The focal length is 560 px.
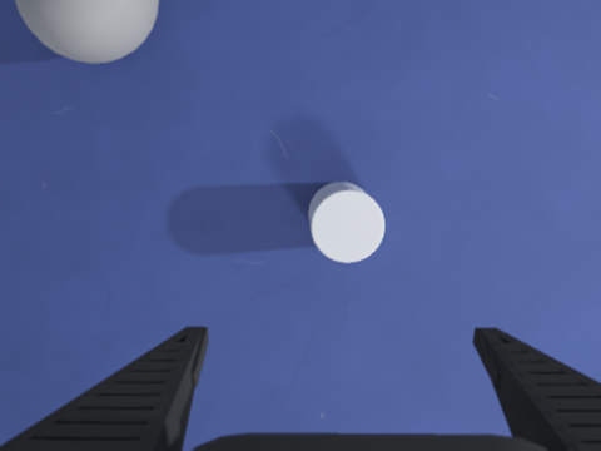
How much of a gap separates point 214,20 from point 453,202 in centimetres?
14.8

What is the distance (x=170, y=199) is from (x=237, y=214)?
34mm

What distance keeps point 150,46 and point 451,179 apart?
0.531 feet

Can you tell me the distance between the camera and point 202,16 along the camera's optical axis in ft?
0.881

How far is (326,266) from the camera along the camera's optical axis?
290 millimetres

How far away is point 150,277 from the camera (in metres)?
0.290

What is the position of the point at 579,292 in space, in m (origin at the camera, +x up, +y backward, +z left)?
(-0.035, -0.294, -0.145)

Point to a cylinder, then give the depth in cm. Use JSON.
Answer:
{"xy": [346, 222], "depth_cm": 24.6}

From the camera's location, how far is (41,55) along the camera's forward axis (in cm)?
27.0

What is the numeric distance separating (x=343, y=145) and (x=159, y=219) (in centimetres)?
10.0

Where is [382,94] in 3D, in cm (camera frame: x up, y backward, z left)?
(6.4, -27.6, -4.0)

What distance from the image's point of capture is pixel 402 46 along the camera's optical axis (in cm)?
27.2

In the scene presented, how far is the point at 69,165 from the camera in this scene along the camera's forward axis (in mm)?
280

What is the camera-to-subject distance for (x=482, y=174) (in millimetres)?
283

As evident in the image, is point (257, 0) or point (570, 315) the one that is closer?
point (257, 0)

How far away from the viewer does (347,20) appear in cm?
27.0
